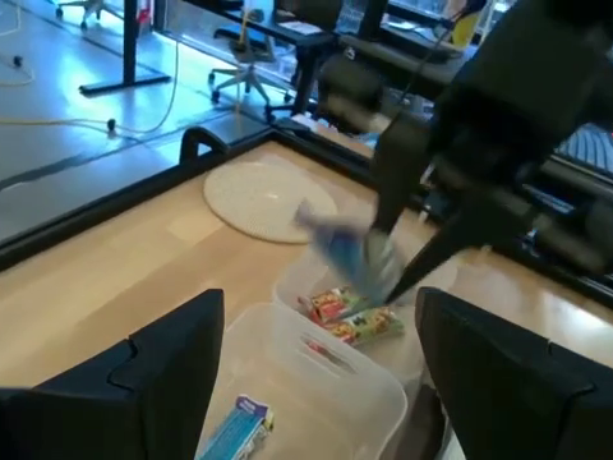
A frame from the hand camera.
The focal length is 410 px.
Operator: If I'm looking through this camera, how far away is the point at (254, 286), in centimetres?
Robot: I'd estimate 47.2 cm.
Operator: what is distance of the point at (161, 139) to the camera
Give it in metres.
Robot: It's 2.661 m away.
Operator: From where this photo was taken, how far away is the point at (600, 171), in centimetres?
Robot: The point at (600, 171) sits about 92.4 cm away.
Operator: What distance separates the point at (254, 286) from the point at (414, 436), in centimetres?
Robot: Estimated: 21.9 cm.
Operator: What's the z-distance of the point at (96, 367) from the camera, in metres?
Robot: Approximately 0.062 m.
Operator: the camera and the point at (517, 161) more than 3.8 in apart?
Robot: yes
